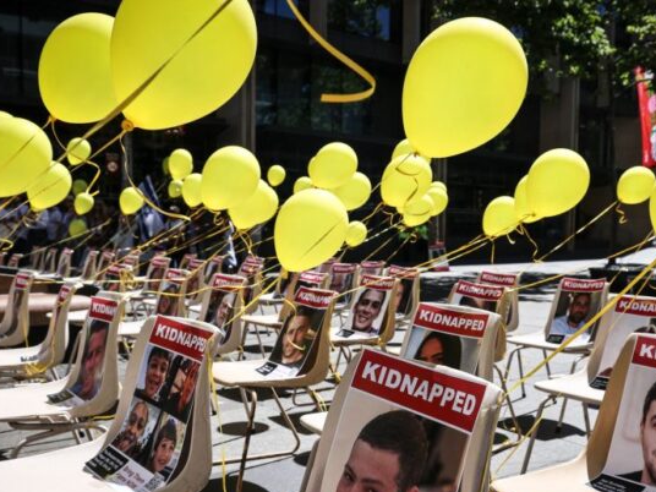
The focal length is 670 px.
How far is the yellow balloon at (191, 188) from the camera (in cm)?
673.8
